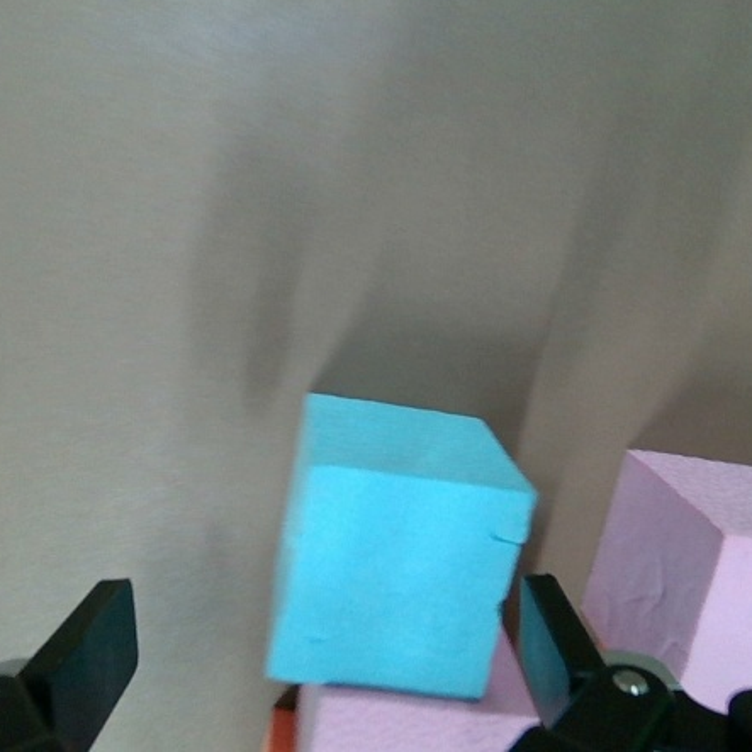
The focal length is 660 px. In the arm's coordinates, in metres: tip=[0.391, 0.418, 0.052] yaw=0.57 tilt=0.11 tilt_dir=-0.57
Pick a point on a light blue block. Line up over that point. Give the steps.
Light blue block: at (408, 515)
Going straight down, the gripper lands at: (329, 586)
Offset right in the image: about 0.019 m
Offset up in the image: about 0.020 m
Image right, in the arm's axes = (cos(yaw), sin(yaw)) = (cos(0.57), sin(0.57)) = (0.842, 0.540)
Image up, in the arm's axes = (-sin(yaw), cos(yaw)) = (-0.540, 0.842)
Move = offset right * image right + offset up * image up = 0.019 * (0.842, 0.540) + 0.020 * (-0.540, 0.842) = (0.005, 0.027) m
Goal = tip + move = (0.391, 0.418) + (0.005, 0.027) = (0.396, 0.445) m
Distance to move = sqrt(0.005^2 + 0.027^2) = 0.027 m
Lined up already (within 0.02 m)? 0.027 >= 0.02, so no
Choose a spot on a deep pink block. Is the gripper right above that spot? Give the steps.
Deep pink block: at (735, 578)
Going straight down, the gripper lands at: (329, 586)
Offset right in the image: about 0.107 m
Offset up in the image: about -0.004 m
Image right, in the arm's axes = (cos(yaw), sin(yaw)) = (cos(0.57), sin(0.57)) = (0.842, 0.540)
Image up, in the arm's axes = (-sin(yaw), cos(yaw)) = (-0.540, 0.842)
Move = offset right * image right + offset up * image up = 0.107 * (0.842, 0.540) + (-0.004) * (-0.540, 0.842) = (0.092, 0.054) m
Goal = tip + move = (0.391, 0.418) + (0.092, 0.054) = (0.483, 0.472) m
Distance to move = sqrt(0.092^2 + 0.054^2) = 0.107 m
Lined up (within 0.02 m)? 0.107 >= 0.02, so no
